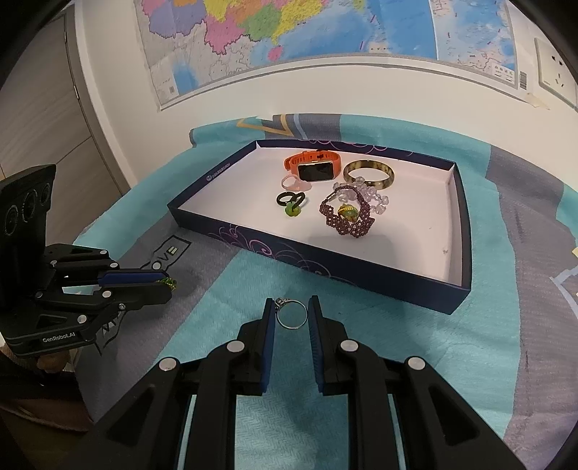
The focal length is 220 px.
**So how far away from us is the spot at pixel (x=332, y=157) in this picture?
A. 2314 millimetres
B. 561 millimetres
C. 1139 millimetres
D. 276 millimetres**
D.

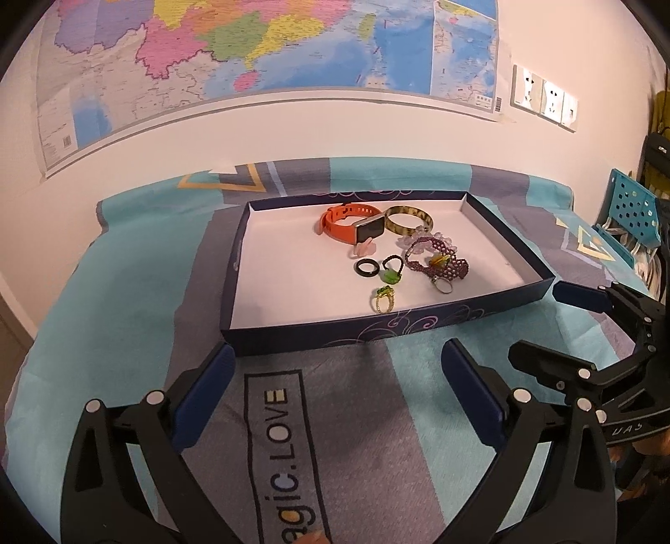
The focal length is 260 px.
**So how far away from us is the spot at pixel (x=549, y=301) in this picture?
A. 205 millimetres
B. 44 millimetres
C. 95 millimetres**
A.

